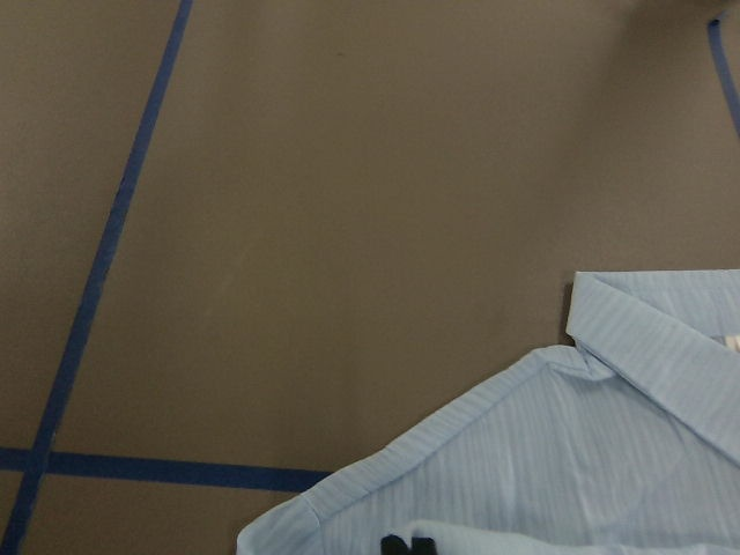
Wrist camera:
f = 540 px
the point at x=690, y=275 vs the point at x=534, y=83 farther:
point at x=534, y=83
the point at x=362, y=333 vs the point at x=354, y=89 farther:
point at x=354, y=89
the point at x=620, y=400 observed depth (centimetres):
27.4
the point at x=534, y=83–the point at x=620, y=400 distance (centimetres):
22.3
